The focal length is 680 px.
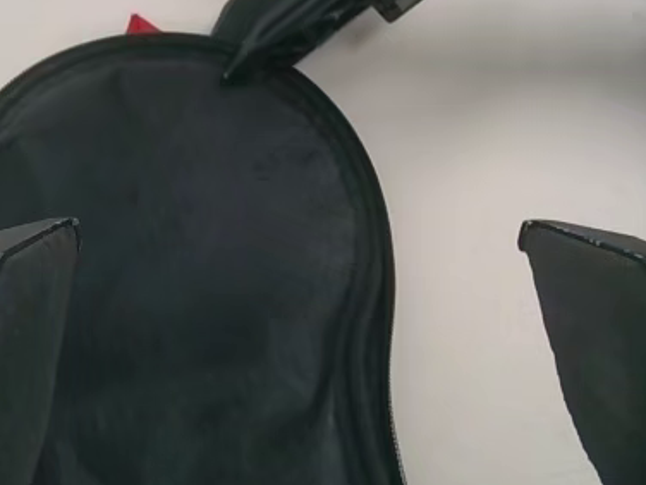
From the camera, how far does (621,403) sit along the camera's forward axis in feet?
0.276

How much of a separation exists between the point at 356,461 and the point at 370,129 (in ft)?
0.482

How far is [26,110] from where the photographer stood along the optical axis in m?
0.284

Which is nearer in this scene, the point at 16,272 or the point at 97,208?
the point at 16,272

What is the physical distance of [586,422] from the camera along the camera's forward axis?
0.092m

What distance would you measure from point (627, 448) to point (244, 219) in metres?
0.203

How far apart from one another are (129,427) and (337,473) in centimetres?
7.2

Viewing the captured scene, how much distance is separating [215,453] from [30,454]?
0.163 meters

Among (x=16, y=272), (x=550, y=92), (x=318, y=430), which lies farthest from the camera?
(x=550, y=92)

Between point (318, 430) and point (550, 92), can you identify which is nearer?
point (318, 430)

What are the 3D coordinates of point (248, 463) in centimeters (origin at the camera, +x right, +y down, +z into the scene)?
(-2.6, 7.4, 23.3)

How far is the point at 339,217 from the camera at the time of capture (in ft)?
0.907

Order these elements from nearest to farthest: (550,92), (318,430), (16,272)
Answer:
(16,272)
(318,430)
(550,92)

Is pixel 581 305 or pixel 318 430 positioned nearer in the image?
pixel 581 305

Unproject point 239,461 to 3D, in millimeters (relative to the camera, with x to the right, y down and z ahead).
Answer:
(-29, 73, 233)

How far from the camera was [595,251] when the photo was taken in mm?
90

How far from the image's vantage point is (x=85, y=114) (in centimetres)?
28.8

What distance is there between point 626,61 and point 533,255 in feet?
0.939

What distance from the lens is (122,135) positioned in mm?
285

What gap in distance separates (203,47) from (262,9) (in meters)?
0.035

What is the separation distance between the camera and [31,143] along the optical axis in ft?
0.913

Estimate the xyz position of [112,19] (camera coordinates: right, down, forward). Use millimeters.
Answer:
(-109, -116, 336)

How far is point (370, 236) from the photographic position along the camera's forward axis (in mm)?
274
